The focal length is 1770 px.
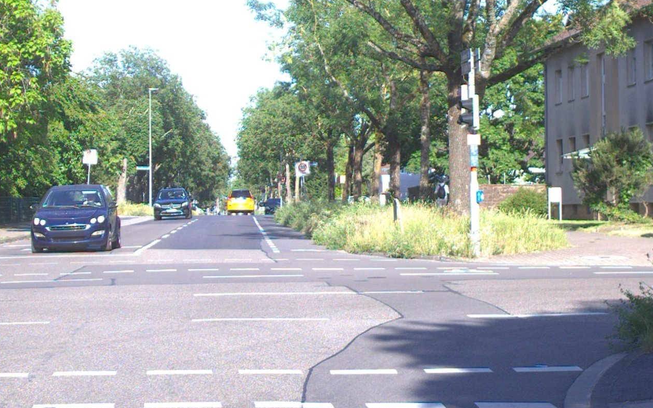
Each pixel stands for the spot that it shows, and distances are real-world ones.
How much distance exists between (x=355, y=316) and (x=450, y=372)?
225 inches

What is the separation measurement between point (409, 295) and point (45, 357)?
8.18m

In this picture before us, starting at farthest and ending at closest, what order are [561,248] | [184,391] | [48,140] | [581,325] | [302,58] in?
[302,58] → [48,140] → [561,248] → [581,325] → [184,391]

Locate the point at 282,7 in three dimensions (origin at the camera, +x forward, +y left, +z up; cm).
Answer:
(5684, 142, 629)

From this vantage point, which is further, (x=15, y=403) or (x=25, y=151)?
(x=25, y=151)

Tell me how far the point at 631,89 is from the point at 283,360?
49.9 meters

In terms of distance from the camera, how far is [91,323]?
18351mm

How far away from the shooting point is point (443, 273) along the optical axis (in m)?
27.0

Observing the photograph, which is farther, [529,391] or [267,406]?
[529,391]

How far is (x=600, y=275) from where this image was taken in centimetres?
2628

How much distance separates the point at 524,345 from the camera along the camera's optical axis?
1553cm

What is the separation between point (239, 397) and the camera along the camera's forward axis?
12.0 m

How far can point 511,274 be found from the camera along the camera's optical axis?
1072 inches

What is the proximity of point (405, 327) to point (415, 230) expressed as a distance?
1725cm

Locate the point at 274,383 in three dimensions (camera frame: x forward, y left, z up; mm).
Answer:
(12749, 374, -1286)

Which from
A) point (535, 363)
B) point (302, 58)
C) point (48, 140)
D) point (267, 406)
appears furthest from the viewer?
point (302, 58)

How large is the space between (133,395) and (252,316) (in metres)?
7.04

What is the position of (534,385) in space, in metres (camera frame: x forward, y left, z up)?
(12.70, -1.48, -1.29)

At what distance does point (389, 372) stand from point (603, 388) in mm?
1700

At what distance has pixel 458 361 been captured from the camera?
46.7 feet

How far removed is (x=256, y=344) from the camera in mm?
15654

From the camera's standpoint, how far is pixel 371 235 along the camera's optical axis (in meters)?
36.6

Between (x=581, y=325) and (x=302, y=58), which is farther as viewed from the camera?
(x=302, y=58)
